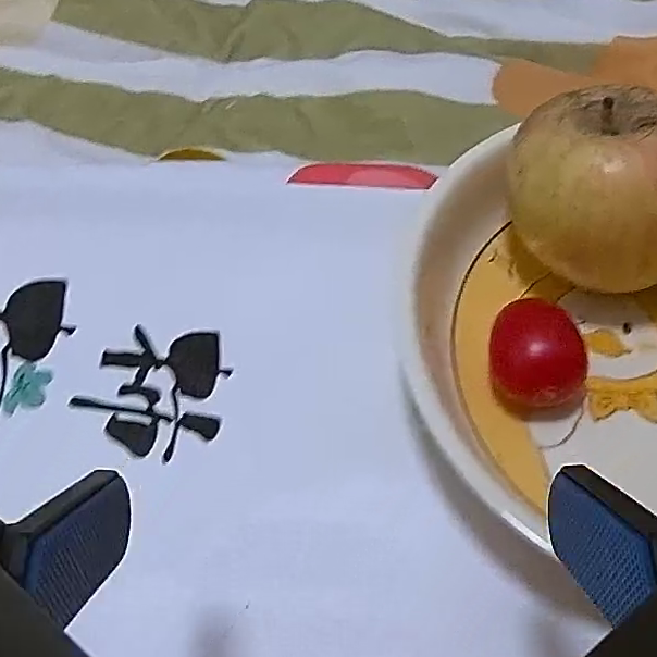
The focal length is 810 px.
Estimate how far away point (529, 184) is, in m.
0.249
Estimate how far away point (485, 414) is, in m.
0.247
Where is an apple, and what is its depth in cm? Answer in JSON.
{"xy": [607, 169], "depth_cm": 23.4}
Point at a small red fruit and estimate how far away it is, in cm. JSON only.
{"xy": [534, 335], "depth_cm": 23.8}
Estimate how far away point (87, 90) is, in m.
0.674
